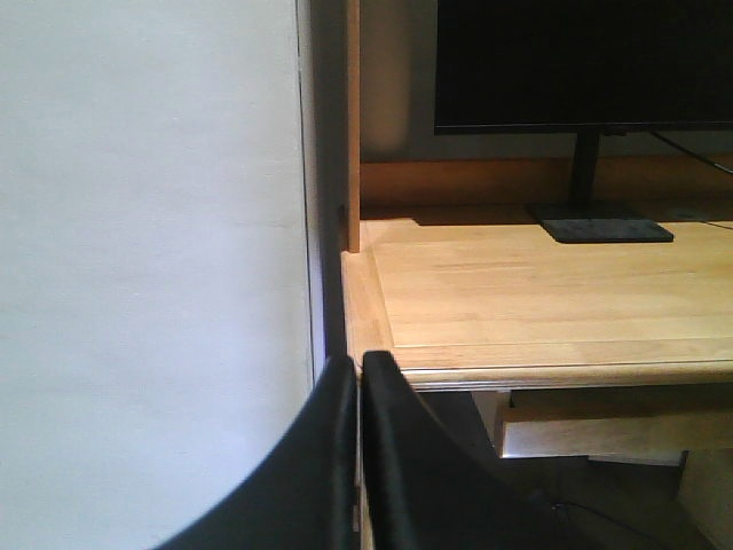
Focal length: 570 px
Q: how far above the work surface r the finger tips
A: 23.3 cm
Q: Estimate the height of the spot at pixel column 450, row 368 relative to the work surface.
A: 0.0 cm
